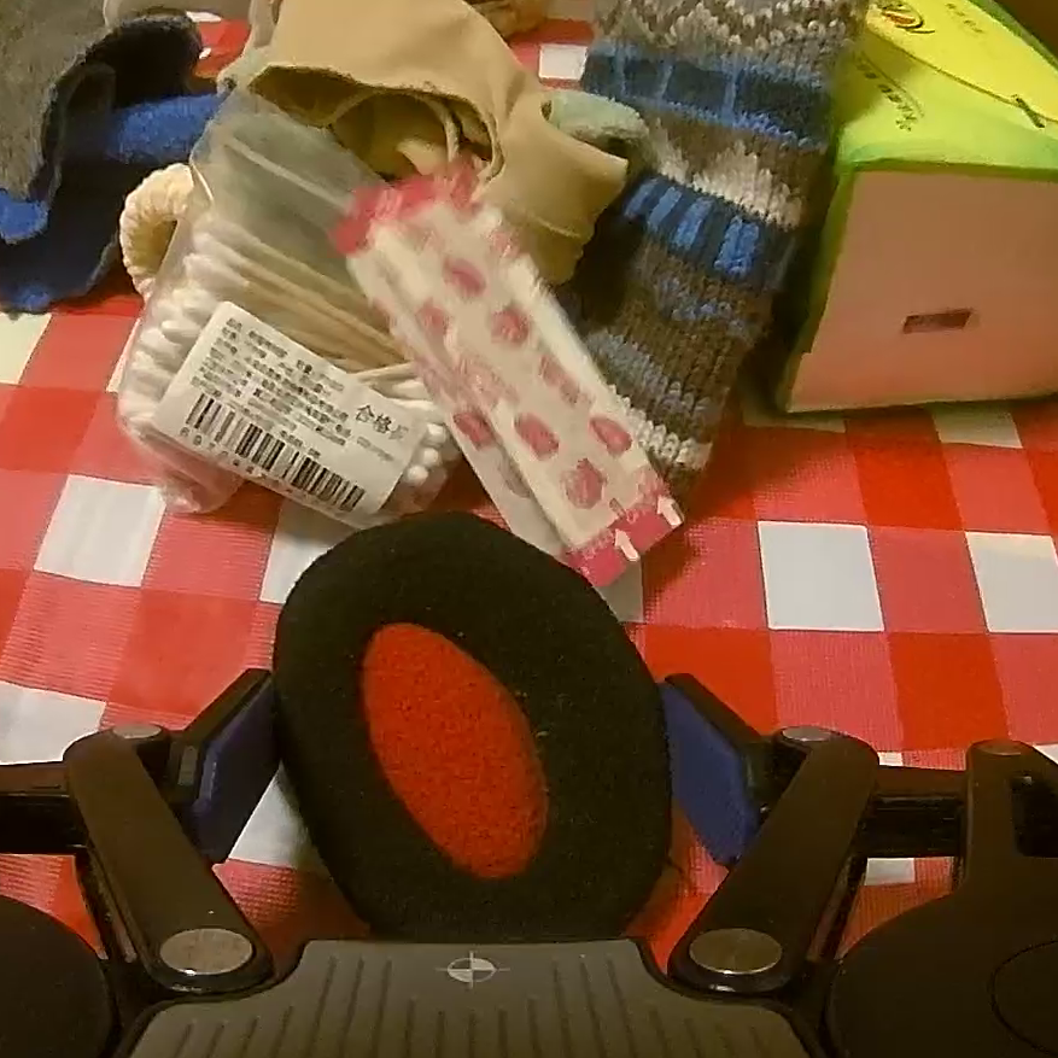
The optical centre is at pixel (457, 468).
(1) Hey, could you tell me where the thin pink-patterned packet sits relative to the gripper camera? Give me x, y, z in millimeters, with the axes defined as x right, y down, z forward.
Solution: 14, -9, 174
